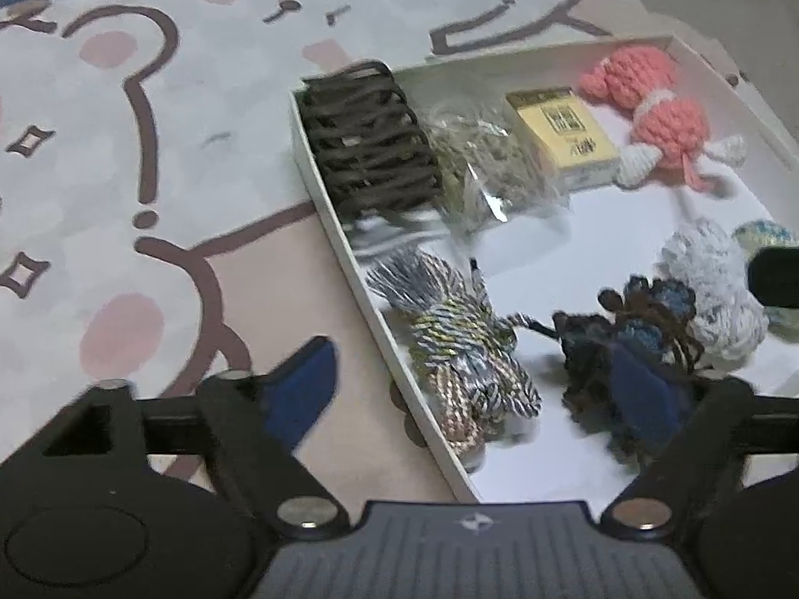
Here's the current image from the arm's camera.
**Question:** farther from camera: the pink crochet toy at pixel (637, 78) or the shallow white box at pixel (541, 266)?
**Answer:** the pink crochet toy

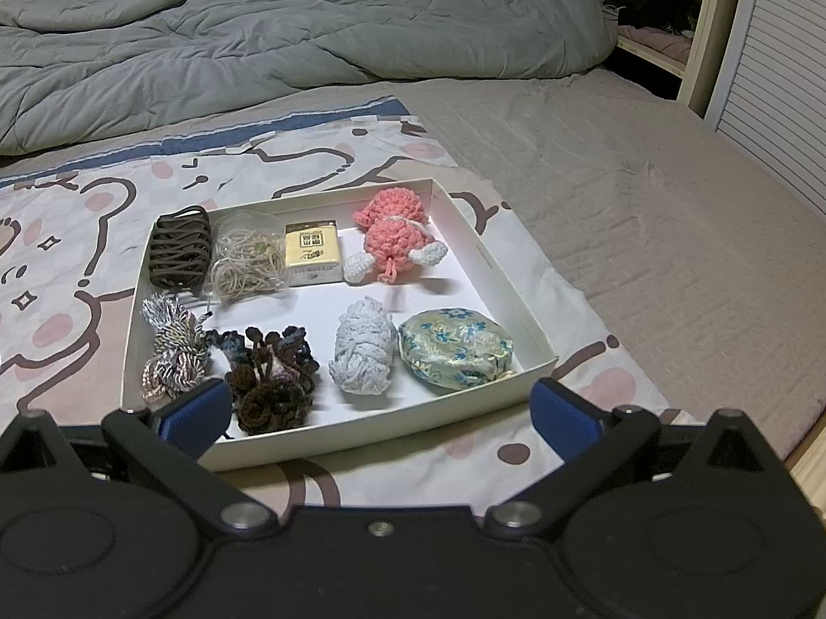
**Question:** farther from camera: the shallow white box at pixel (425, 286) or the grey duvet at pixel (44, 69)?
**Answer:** the grey duvet

